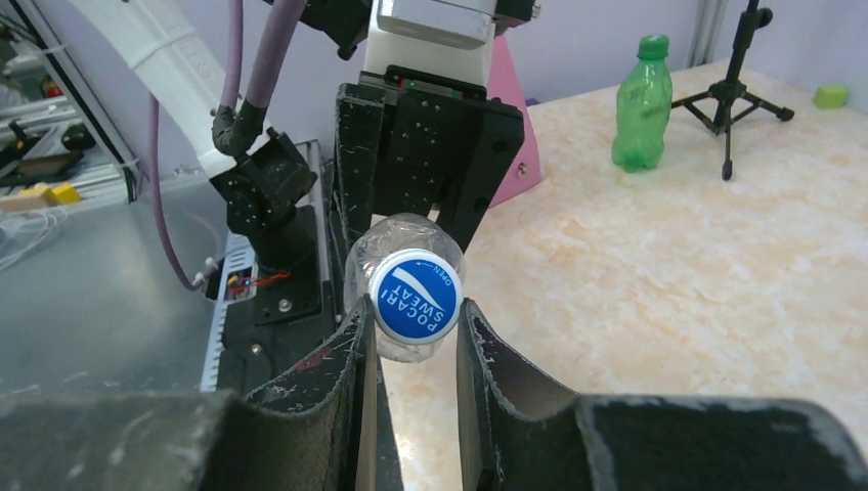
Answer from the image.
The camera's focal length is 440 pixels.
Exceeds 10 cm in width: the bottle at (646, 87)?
no

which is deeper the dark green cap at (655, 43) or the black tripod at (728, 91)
black tripod

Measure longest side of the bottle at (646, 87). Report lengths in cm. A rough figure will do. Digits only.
16

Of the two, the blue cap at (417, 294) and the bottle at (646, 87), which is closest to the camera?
blue cap

